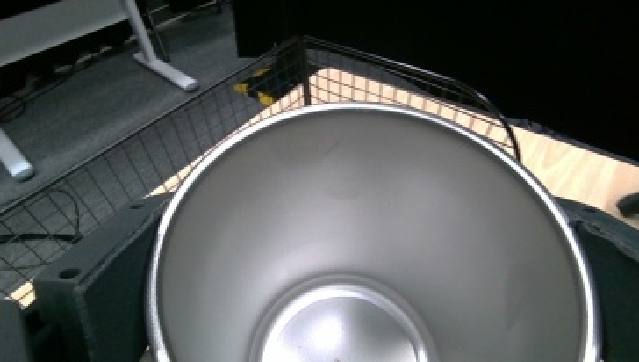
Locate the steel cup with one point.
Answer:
column 373, row 262
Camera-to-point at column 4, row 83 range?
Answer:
1.77 m.
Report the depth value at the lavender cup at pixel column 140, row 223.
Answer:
This image doesn't seem to have a lavender cup in it.
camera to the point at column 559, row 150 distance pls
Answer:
0.45 m.
